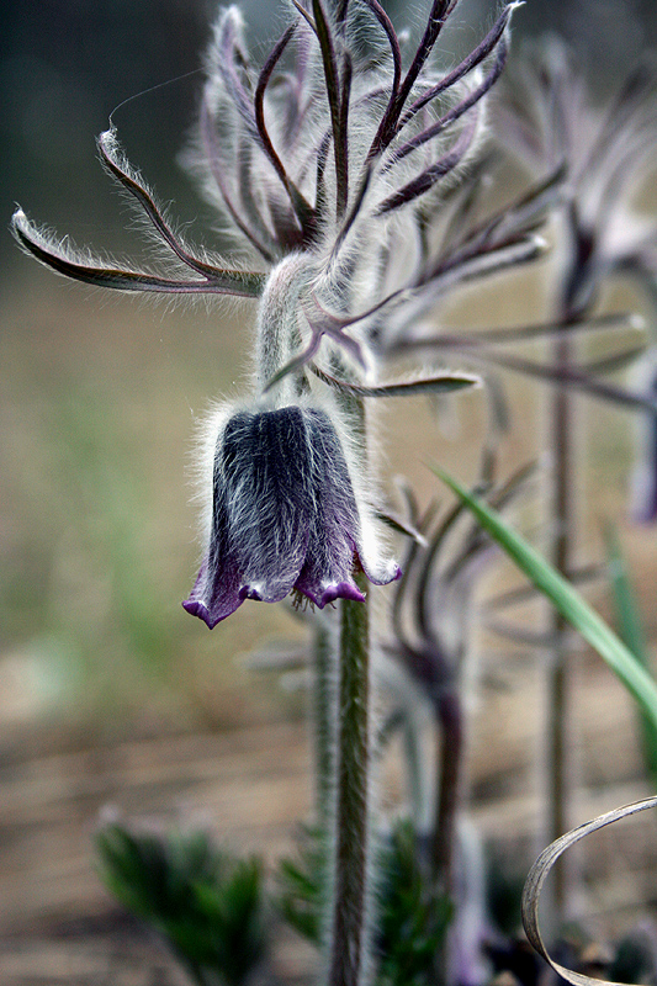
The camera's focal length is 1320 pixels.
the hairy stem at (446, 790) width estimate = 3 millimetres
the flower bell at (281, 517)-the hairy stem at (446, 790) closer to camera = the flower bell
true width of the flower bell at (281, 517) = 22 millimetres
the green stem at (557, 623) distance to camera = 226 millimetres
